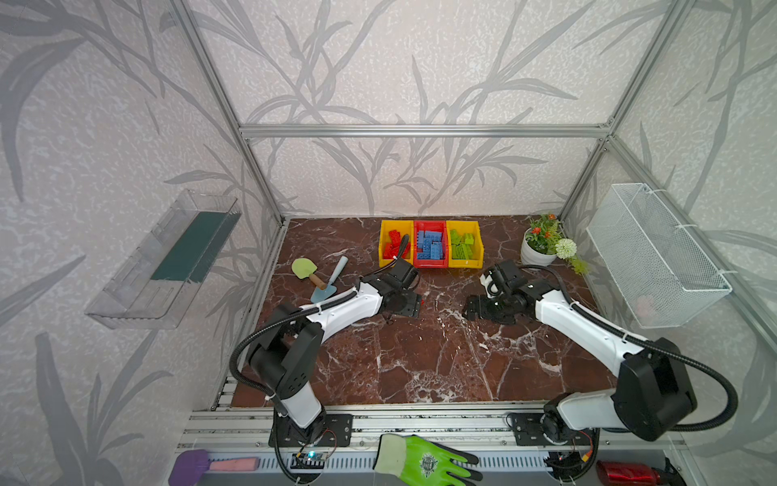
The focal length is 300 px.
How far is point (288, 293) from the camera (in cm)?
101.2
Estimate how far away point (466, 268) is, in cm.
107.0
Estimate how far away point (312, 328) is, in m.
0.467
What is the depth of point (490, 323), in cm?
93.9
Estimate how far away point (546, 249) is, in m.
1.002
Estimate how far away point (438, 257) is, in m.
1.054
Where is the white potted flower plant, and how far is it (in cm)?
(544, 241), 96.3 cm
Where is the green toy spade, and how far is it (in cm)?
(302, 268), 107.4 cm
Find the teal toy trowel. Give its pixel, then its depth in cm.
(342, 261), 106.0 cm
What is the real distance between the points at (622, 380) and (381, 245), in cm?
75.8
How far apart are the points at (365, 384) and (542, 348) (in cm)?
53.0
